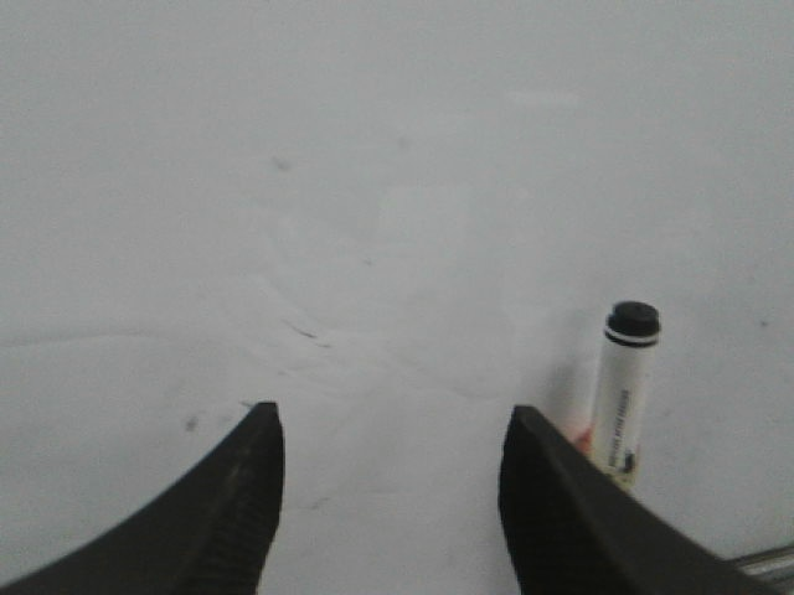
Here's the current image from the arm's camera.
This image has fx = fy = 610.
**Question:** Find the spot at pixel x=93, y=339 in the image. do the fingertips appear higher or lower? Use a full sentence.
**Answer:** In the image, the fingertips appear lower than the spot at pixel x=93, y=339.

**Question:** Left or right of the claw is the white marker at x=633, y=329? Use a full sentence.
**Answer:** Compared with the jaws, the white marker at x=633, y=329 is off to the right.

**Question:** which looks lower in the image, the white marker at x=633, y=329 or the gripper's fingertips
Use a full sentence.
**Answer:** In the image, the gripper's fingertips appear lower than the white marker at x=633, y=329.

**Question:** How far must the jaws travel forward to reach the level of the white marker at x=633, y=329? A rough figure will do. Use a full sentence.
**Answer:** Measured along the approach axis, the fingertips are short of the white marker at x=633, y=329 by 0.07 m.

